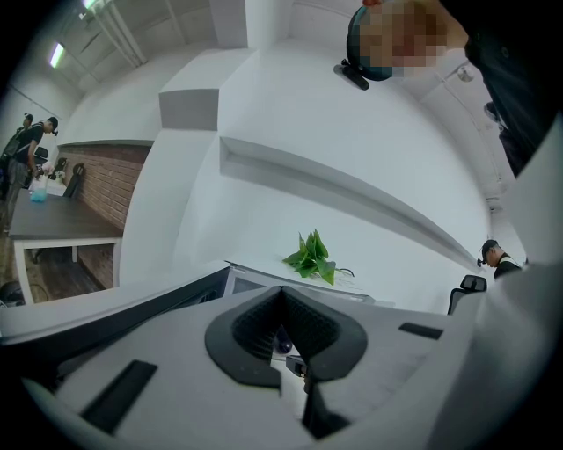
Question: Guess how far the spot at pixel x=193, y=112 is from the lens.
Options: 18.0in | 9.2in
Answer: 18.0in

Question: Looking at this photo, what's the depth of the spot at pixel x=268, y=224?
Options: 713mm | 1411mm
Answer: 713mm

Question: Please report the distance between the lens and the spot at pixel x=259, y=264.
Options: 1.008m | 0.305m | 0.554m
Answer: 0.305m

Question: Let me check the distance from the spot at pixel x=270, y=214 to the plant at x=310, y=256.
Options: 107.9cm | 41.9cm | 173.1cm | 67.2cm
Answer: 41.9cm

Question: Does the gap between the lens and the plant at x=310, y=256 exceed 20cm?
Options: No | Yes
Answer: Yes

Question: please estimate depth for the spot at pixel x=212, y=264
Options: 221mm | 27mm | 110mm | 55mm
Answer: 221mm

